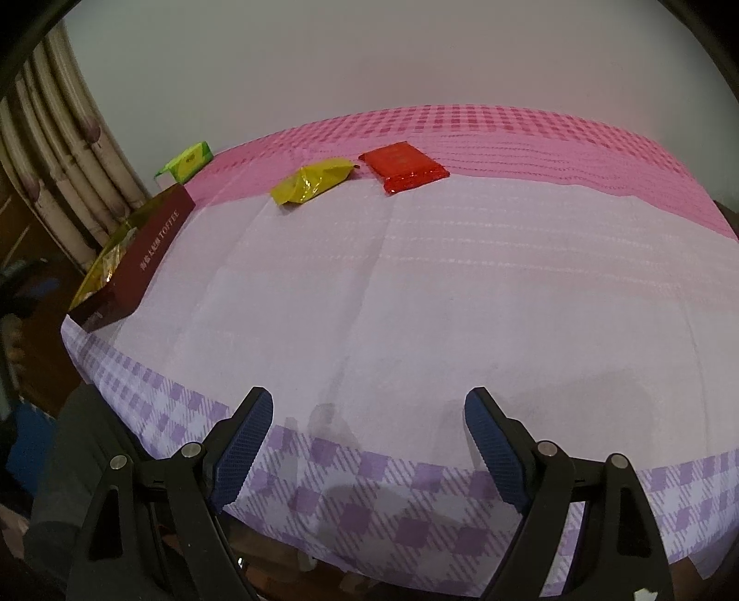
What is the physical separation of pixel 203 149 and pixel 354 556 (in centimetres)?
78.8

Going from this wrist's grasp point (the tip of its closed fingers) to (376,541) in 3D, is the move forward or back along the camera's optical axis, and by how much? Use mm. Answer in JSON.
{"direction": "back", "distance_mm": 34}

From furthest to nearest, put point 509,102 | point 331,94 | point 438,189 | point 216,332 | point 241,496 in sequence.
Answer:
point 331,94, point 509,102, point 438,189, point 216,332, point 241,496

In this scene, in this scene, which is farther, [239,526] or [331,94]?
[331,94]

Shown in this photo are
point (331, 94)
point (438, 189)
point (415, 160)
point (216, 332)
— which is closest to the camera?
point (216, 332)

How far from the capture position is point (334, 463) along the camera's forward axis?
121mm

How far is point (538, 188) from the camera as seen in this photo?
0.204 metres

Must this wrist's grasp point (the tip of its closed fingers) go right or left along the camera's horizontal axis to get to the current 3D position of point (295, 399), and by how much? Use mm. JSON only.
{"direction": "left", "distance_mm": 41}

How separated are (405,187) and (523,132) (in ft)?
0.714

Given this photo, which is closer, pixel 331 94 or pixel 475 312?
pixel 475 312

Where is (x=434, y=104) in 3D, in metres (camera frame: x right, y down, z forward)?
(0.119, -0.378, 0.402)

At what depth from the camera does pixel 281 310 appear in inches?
7.41

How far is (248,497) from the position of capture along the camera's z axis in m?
0.116

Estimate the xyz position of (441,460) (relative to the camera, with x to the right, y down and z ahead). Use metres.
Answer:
(0.032, 0.065, 0.112)

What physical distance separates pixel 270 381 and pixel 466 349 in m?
0.112

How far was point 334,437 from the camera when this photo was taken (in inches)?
5.10

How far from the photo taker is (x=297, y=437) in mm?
133

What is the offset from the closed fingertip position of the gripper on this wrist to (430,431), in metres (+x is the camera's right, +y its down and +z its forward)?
(0.027, 0.018, -0.008)

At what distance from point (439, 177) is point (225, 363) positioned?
0.237m

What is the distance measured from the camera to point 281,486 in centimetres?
11.8

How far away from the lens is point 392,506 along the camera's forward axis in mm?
104

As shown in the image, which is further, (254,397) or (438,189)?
(438,189)

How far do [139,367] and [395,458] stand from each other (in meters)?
0.237

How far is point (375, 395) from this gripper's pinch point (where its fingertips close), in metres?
0.010

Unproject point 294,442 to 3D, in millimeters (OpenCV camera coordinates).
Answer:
(-38, 66, 132)

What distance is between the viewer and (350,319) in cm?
16.9

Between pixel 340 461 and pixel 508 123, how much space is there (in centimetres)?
44.3
